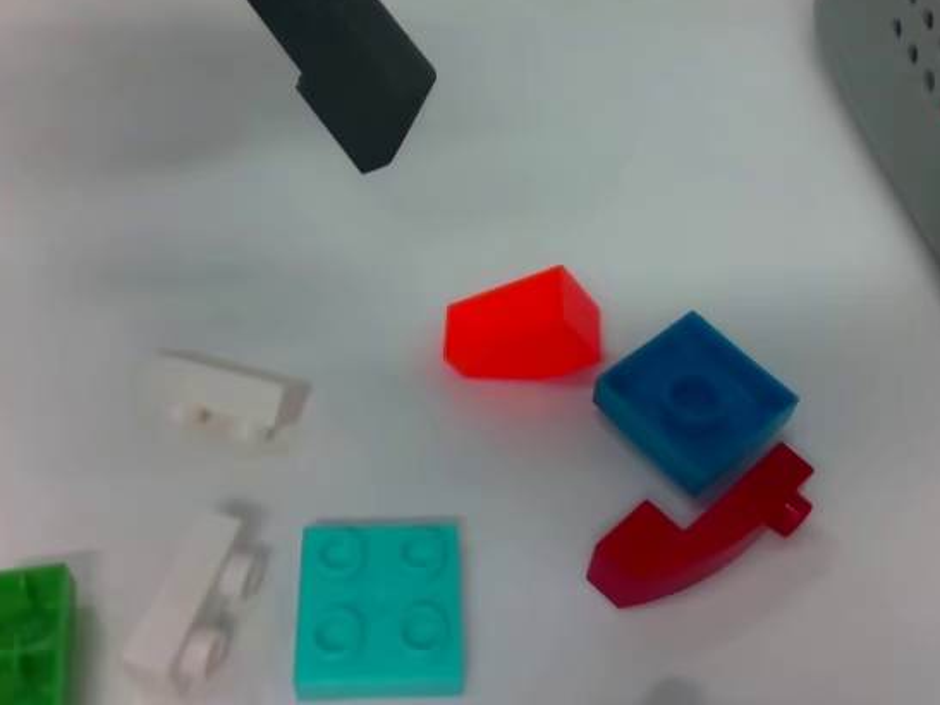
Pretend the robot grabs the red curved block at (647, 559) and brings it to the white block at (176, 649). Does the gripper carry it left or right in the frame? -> left
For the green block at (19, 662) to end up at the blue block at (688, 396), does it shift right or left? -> right
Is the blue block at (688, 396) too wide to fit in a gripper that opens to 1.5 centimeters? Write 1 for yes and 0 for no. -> 1
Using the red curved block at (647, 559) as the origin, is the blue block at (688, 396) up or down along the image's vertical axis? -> up
